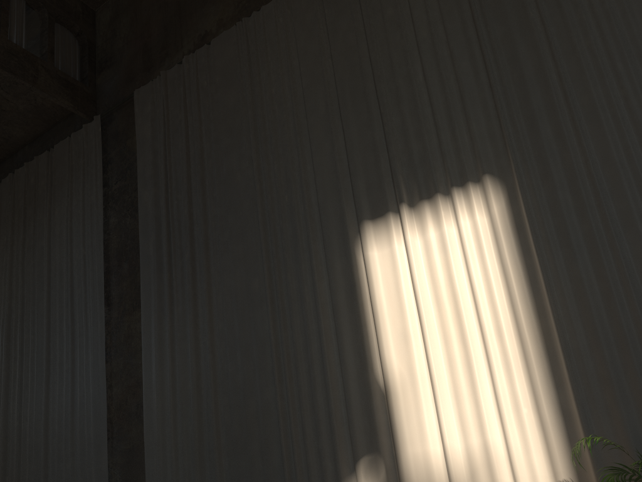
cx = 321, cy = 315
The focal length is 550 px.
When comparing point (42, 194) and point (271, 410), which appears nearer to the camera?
point (271, 410)

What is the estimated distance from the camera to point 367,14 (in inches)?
299

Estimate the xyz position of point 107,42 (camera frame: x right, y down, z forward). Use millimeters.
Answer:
(-4399, -5611, 11353)

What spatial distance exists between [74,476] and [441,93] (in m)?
8.16

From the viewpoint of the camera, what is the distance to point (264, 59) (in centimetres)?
852

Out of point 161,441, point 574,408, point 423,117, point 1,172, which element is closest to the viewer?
point 574,408

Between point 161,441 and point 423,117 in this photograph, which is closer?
point 423,117

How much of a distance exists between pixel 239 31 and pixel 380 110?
330 centimetres

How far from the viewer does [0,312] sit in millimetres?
11418

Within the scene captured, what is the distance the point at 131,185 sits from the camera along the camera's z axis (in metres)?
10.1

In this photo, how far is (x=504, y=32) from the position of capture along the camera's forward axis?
21.3 feet

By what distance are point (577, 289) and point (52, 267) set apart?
9.30m

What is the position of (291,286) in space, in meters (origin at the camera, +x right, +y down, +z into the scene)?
(-0.40, -0.39, 7.48)

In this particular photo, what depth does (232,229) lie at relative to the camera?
8242 millimetres

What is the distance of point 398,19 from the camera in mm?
7328

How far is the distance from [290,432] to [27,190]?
849 cm

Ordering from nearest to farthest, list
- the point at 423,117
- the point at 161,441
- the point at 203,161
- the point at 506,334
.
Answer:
the point at 506,334, the point at 423,117, the point at 161,441, the point at 203,161

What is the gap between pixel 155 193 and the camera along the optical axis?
940 centimetres

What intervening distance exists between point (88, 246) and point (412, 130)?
6.41 meters

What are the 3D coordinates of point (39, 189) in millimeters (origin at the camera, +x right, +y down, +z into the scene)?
(-5833, -2600, 11404)

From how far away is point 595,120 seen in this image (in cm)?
577

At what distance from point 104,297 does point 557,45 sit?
7.99m
